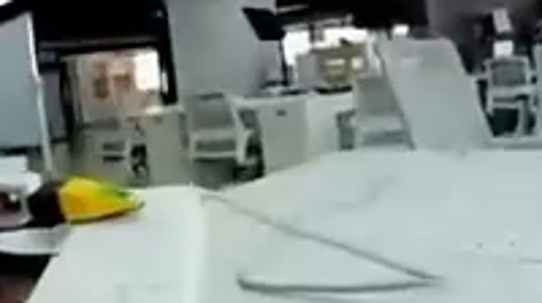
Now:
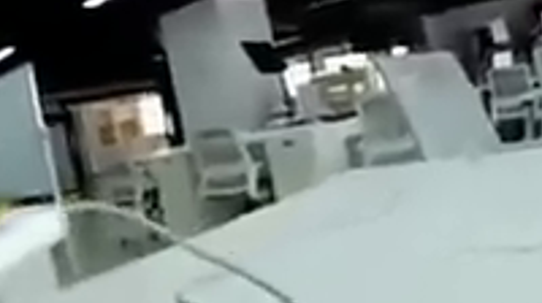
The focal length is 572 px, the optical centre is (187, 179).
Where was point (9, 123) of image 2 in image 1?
[4, 73]
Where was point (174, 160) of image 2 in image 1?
[166, 119]
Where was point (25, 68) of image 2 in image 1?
[24, 18]
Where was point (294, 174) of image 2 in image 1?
[283, 144]
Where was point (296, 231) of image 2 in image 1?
[284, 212]
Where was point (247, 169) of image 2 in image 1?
[238, 135]
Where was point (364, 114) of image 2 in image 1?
[359, 91]
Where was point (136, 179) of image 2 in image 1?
[126, 134]
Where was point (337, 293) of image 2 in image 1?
[320, 285]
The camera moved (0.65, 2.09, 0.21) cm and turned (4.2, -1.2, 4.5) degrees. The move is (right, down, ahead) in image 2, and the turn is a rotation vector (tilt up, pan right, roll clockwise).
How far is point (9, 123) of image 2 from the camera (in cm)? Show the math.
In image 1: (4, 73)
Lens distortion: too large to triangulate
Estimated depth ≈ 266.0 cm
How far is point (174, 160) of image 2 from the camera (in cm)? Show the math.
In image 1: (166, 119)
Lens distortion: small
Without the rotation = (166, 119) rotated by (-4.2, 1.2, -4.5) degrees = (175, 162)
Shift in y = 162 − 160 = 2 px, too small to triangulate
Estimated depth ≈ 456.0 cm
